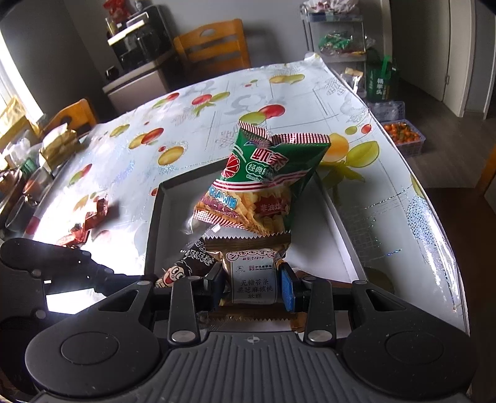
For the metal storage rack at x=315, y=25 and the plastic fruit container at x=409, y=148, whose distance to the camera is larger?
the plastic fruit container
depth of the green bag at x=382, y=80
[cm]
109.2 cm
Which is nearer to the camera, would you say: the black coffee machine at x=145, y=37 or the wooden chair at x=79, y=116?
the wooden chair
